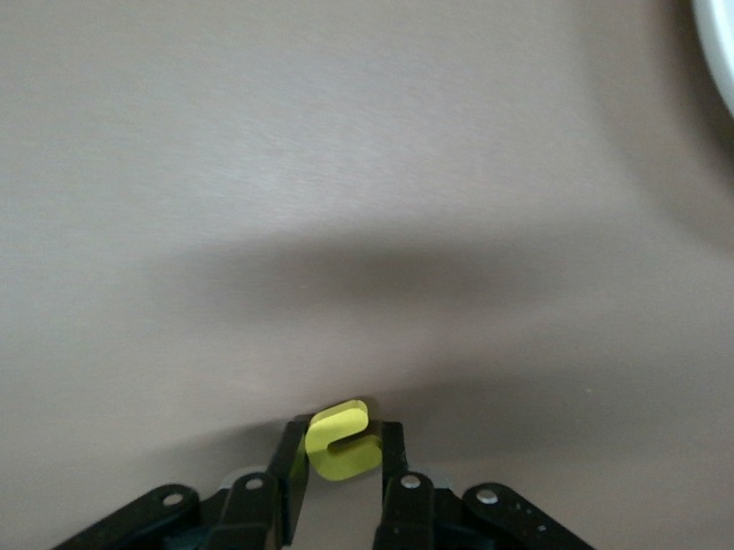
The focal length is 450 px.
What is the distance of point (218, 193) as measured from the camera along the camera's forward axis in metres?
0.149

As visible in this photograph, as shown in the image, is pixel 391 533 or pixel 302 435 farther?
pixel 302 435

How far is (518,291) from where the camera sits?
15.6 cm

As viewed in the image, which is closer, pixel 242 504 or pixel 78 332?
pixel 242 504

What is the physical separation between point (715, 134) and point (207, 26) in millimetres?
174

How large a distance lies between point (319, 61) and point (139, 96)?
60mm

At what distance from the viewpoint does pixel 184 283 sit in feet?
0.500

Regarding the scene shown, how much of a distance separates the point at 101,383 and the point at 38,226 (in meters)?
0.058

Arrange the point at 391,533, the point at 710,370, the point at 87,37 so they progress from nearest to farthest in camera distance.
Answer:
1. the point at 391,533
2. the point at 87,37
3. the point at 710,370

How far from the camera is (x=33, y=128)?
0.144 metres

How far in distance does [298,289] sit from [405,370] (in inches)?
1.87

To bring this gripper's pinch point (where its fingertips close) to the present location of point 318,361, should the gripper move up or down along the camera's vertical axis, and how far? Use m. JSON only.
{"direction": "up", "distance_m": 0.033}

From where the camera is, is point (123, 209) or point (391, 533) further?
point (123, 209)

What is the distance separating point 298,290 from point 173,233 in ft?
0.152

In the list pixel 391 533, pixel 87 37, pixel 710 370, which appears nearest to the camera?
pixel 391 533

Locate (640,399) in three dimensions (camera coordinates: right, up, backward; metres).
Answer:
(0.100, -0.044, -0.163)

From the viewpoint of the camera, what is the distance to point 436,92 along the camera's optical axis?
0.146 metres

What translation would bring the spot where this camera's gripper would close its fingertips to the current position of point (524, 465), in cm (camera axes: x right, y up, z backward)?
(6.8, -0.7, -0.1)

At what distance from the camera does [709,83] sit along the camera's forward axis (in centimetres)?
14.8

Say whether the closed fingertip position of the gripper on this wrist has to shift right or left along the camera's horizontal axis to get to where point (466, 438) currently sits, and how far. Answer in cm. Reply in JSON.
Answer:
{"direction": "right", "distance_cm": 4.5}

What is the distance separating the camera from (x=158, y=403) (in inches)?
6.21

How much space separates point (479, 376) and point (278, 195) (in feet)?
0.312

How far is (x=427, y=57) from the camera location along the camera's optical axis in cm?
14.5

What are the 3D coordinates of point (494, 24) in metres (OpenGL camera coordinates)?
(0.041, 0.084, -0.144)

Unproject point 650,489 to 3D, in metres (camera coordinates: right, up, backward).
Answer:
(0.107, -0.080, -0.168)

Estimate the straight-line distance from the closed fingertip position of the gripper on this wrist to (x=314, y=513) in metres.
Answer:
0.027

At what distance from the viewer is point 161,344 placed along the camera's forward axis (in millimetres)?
155
